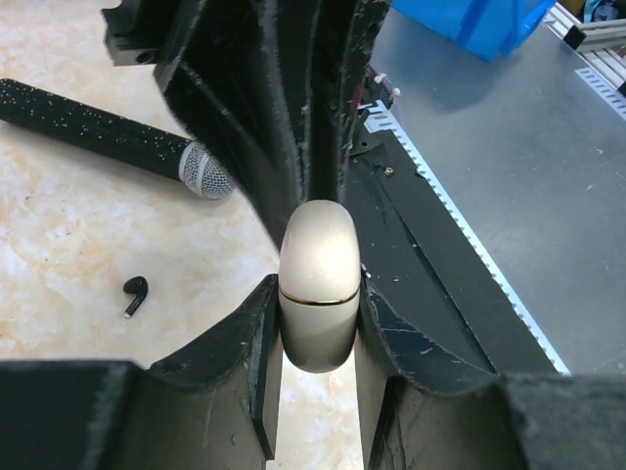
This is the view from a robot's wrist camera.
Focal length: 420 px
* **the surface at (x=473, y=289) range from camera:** 15.1 inches
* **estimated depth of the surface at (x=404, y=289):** 14.7 inches
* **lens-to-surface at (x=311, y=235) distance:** 4.4 inches
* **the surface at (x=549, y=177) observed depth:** 19.1 inches
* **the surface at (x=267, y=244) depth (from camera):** 14.8 inches
